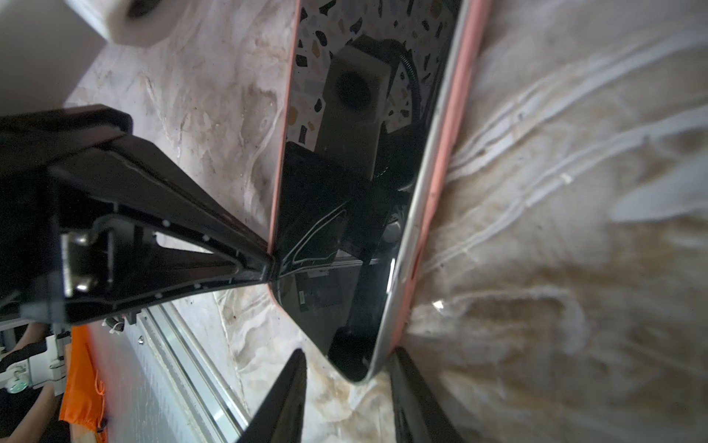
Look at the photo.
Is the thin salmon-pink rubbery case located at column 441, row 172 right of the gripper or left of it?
right

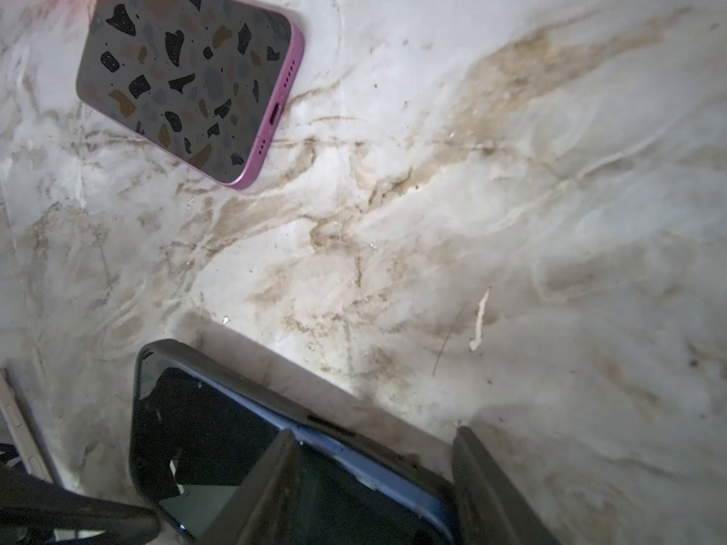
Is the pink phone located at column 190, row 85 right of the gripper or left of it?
left

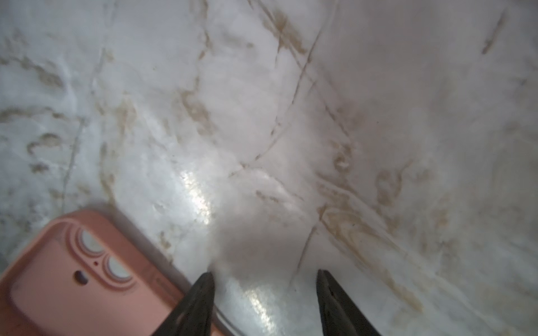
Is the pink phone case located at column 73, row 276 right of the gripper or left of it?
left

